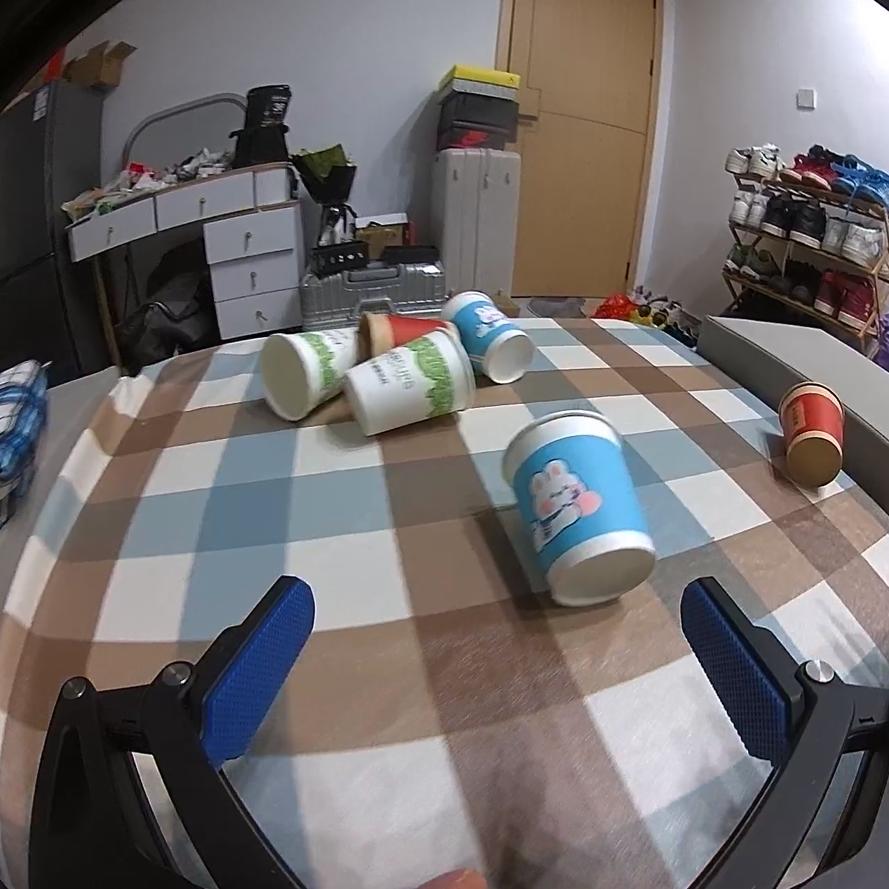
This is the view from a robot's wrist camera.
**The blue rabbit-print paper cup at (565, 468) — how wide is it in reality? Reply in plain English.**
Width-wise, the blue rabbit-print paper cup at (565, 468) comes in at 0.055m.

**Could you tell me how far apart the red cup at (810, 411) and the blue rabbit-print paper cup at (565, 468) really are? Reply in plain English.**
Measured in 3D, the distance from the red cup at (810, 411) to the blue rabbit-print paper cup at (565, 468) is 0.263m.

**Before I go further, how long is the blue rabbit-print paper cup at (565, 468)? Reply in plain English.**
In the real world, the longest dimension of the blue rabbit-print paper cup at (565, 468) is about 0.099m.

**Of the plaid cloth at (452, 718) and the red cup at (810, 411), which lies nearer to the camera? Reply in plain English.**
In the depth comparison of the plaid cloth at (452, 718) and the red cup at (810, 411), the closer one is the plaid cloth.

